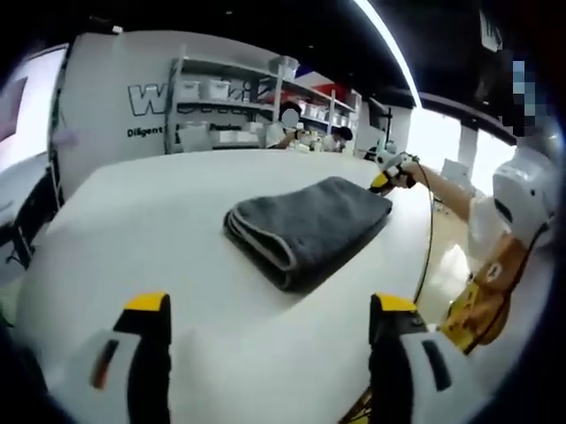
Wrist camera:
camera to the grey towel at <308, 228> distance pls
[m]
It's about 0.254 m away.
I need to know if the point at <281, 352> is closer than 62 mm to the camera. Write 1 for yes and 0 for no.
0
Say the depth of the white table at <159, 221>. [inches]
Maybe 10.9 in.
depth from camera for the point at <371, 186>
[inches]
19.9 in, roughly.
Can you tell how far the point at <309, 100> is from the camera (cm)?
About 362.5 cm.
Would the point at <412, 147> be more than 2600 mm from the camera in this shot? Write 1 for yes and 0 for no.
1
